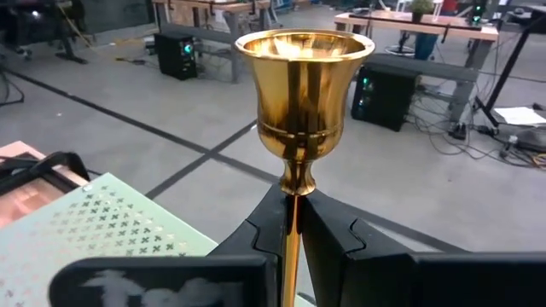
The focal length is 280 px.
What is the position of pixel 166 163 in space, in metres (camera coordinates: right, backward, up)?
(-0.780, -2.051, -0.075)

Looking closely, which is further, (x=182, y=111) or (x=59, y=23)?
(x=59, y=23)

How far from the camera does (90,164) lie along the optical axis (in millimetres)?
2040

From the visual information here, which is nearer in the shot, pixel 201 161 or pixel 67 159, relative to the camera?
pixel 67 159

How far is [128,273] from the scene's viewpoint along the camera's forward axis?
3.3 centimetres

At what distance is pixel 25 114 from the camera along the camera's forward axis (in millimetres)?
2686

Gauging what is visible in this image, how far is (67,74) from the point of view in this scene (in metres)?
3.607

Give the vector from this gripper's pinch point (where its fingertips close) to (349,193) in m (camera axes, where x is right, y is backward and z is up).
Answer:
(0.504, -1.735, -0.247)

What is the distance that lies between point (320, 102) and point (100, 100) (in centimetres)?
350.2

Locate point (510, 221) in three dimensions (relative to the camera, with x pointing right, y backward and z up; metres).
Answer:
(1.435, -1.648, -0.410)

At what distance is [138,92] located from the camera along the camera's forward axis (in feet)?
10.281

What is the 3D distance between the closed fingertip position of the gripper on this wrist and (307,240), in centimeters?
2.0

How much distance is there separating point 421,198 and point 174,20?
355.2 cm

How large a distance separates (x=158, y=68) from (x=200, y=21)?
902 millimetres

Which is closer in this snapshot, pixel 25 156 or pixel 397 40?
pixel 25 156

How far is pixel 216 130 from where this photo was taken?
8.055ft

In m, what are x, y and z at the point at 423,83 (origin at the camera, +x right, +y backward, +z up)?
(1.512, -2.744, 0.699)

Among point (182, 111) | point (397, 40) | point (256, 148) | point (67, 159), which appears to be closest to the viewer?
point (67, 159)

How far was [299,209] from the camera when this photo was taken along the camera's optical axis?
0.097 metres

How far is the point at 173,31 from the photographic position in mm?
3530

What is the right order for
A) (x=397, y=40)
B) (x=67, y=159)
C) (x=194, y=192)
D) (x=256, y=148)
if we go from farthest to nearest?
(x=397, y=40) → (x=256, y=148) → (x=194, y=192) → (x=67, y=159)

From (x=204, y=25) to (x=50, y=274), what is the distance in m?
3.811

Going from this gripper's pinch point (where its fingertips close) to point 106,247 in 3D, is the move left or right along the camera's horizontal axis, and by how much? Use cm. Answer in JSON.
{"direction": "left", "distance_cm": 15.8}

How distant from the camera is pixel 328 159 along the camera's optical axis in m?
2.170

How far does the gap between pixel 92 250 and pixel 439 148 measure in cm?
258.0

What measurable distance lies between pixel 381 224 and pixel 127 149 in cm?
194.3

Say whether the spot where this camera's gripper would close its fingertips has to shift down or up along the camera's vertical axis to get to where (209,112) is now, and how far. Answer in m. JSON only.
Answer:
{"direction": "up", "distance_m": 0.428}
